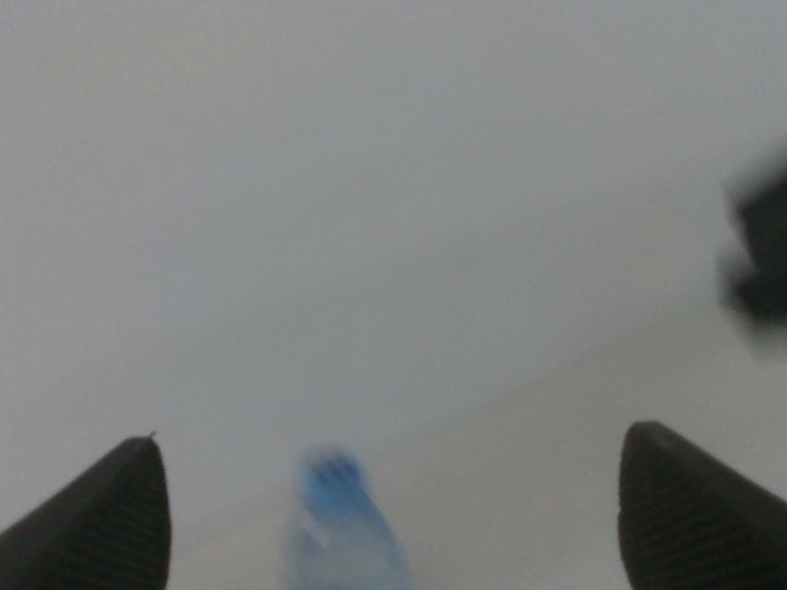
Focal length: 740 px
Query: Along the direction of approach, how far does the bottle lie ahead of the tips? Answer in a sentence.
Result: Counting only the direction the gripper points, the bottle is ahead of the jaw tips by 32.8 centimetres.
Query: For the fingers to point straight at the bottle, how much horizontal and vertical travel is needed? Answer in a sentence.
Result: The lateral and vertical move bringing the gripper in line with the bottle is 0.6 centimetres to the left and 30.6 centimetres down.
